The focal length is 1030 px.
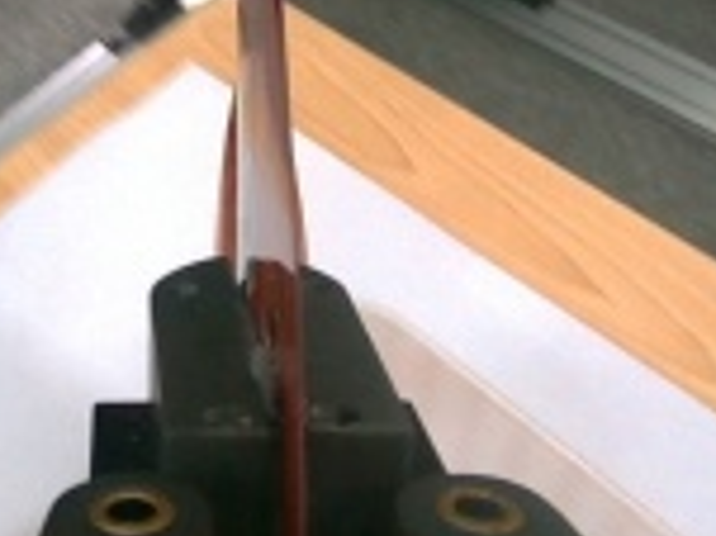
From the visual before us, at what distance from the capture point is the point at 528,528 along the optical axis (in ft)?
0.24

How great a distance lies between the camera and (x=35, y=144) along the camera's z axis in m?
0.46

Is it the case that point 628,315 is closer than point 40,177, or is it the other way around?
point 628,315

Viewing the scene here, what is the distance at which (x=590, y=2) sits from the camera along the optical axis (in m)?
1.39

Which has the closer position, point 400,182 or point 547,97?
point 400,182

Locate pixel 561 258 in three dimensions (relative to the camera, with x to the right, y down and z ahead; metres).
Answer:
(0.076, -0.004, 0.423)

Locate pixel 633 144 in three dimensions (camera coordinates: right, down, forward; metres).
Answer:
(0.303, -0.140, 1.262)

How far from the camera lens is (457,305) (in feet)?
1.27

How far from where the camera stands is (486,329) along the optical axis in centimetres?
38.3

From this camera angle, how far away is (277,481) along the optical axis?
8.0 centimetres

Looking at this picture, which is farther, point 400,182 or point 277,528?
point 400,182

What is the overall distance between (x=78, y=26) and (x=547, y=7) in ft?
2.08

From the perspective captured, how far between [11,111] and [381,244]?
1.08 m

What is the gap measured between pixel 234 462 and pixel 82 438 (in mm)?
296

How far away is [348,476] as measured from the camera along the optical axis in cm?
7.9

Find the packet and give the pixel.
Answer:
(263,73)

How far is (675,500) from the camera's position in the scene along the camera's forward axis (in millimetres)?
345

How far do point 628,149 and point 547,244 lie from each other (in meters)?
0.87
